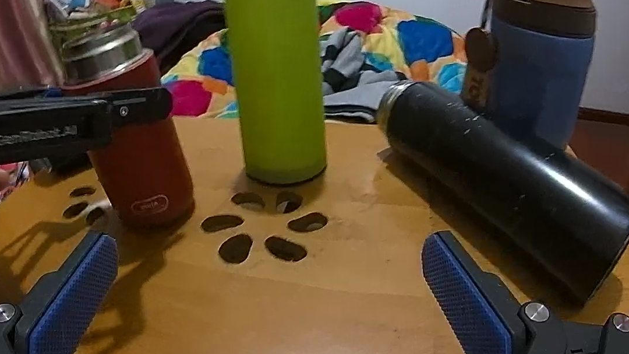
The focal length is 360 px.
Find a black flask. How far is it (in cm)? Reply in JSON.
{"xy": [509, 190], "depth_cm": 16.0}
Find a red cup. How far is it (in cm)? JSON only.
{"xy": [148, 150], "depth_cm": 20.4}
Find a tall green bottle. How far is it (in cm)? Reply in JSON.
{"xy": [274, 62], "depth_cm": 22.7}
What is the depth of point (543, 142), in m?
0.165
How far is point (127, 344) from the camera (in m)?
0.147
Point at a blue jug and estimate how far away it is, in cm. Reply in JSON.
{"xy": [539, 56], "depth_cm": 17.5}
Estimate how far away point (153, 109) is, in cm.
19.0
